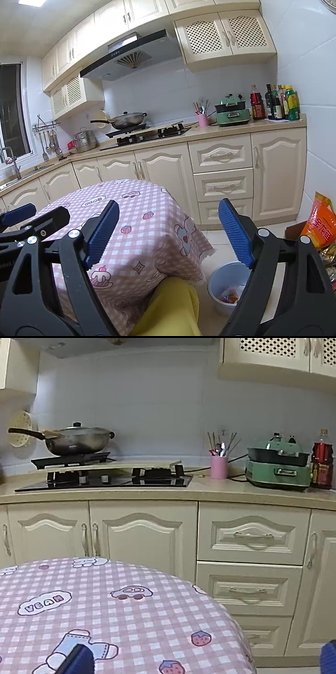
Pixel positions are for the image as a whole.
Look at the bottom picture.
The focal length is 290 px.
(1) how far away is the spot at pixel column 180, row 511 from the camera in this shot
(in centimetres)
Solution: The spot at pixel column 180, row 511 sits about 103.4 cm away.
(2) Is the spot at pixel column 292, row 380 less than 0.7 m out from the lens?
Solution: Nope.
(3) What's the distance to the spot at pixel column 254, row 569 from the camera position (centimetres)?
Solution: About 103.2 cm.
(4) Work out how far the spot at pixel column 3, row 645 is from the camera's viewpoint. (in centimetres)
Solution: Around 31.9 cm.
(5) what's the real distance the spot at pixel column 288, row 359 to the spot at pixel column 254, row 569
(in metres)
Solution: The distance is about 0.917 m.
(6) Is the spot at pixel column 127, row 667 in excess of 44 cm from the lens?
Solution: Nope.
